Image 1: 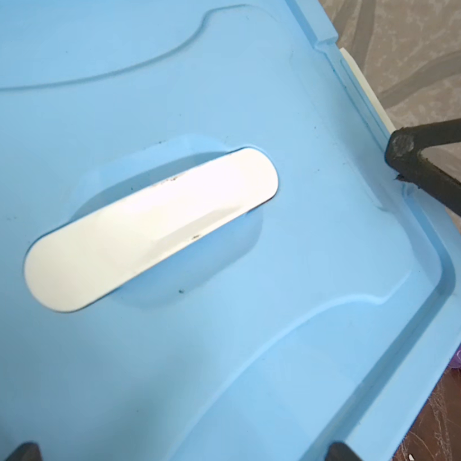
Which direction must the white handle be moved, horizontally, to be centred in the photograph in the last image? right
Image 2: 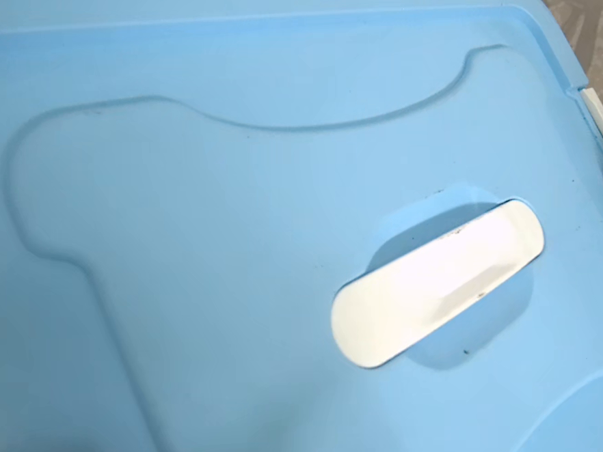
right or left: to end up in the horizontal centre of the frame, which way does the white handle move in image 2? left
